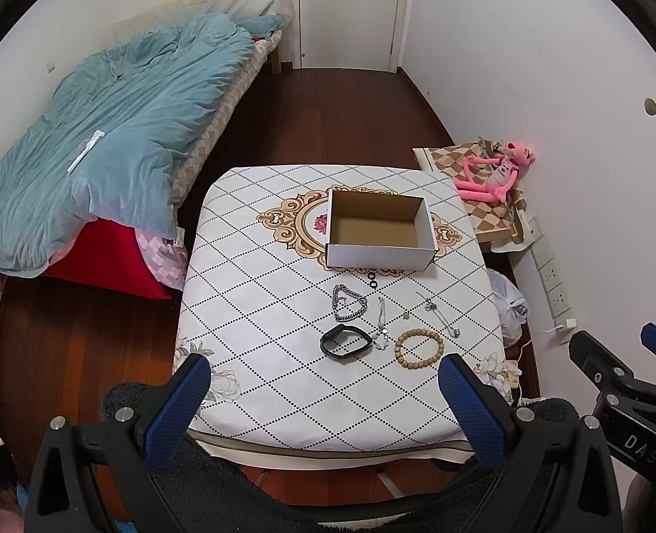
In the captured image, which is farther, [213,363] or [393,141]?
[393,141]

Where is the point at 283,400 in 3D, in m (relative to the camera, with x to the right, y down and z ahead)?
(-0.065, 0.196, 0.370)

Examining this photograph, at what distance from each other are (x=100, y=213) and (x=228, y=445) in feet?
1.658

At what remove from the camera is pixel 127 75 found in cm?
99.8

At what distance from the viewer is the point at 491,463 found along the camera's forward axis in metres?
0.060

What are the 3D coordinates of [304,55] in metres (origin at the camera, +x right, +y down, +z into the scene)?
(-0.192, -1.855, 1.915)

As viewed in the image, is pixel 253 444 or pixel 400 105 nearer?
pixel 253 444

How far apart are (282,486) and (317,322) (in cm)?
58.7

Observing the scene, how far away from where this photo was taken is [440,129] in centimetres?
147.1

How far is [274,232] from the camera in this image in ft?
1.713

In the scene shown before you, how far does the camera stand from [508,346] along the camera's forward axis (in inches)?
31.74

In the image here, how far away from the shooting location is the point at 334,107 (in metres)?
1.631

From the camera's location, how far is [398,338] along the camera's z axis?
423mm

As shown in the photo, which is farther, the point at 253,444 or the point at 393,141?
the point at 393,141

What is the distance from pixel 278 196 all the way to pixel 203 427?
0.464m

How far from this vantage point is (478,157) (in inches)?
36.17

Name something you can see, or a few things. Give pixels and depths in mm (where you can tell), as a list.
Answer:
- wooden bead bracelet (419,349)
- heavy silver chain (349,304)
- thin sparkling chain (382,325)
- box (380,230): 528 mm
- small charm (405,316): 443 mm
- tabletop (276,365): 396 mm

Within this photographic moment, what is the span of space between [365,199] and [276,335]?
0.288 metres
